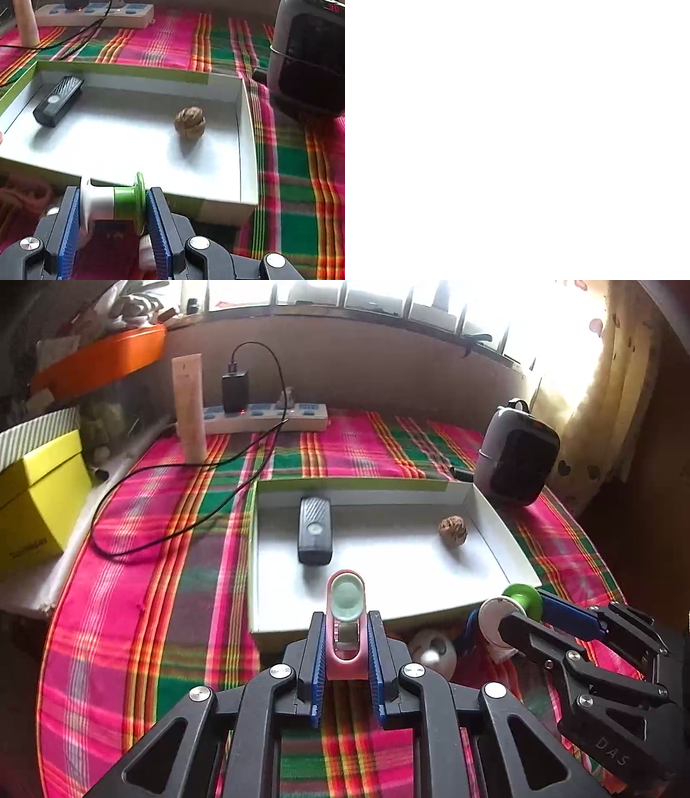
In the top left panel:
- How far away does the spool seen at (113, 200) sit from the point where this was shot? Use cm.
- approximately 11.6 centimeters
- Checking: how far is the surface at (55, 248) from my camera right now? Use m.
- approximately 0.071 meters
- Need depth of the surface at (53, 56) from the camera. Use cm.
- approximately 34.6 centimeters
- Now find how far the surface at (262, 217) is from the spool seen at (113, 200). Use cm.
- approximately 13.1 centimeters
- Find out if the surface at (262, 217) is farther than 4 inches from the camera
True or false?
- true
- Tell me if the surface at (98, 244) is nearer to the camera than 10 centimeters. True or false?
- false
